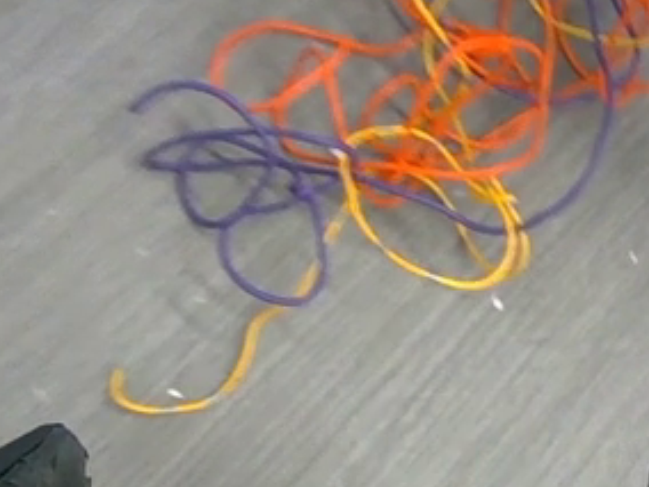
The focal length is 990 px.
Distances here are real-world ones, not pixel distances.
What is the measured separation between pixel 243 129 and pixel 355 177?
0.033 metres

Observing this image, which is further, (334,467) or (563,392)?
(563,392)

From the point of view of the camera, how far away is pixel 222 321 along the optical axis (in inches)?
10.20

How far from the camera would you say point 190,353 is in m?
0.255

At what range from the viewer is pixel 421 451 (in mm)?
266

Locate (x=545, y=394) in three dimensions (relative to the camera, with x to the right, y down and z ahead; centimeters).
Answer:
(6.4, 4.4, 28.1)

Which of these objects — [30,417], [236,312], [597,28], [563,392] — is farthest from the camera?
[597,28]

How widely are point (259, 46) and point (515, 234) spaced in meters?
0.090

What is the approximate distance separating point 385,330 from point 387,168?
46 millimetres

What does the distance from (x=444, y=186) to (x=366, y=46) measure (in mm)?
45

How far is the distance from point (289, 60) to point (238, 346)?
81 mm

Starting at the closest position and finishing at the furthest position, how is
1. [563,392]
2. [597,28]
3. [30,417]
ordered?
[30,417]
[563,392]
[597,28]

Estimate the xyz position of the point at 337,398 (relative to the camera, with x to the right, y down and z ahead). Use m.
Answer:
(0.004, 0.042, 0.263)

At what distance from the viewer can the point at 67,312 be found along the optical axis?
24.9cm

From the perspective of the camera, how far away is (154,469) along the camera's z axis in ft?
0.805

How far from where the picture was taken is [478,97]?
29.7 cm

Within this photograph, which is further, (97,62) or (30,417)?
(97,62)

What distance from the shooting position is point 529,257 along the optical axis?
11.41 inches

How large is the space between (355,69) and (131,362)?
0.342 feet

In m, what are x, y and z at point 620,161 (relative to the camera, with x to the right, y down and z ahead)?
(0.093, -0.025, 0.307)

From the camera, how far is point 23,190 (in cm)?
25.2

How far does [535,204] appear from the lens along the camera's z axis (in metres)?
0.295

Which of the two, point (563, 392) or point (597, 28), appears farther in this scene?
point (597, 28)
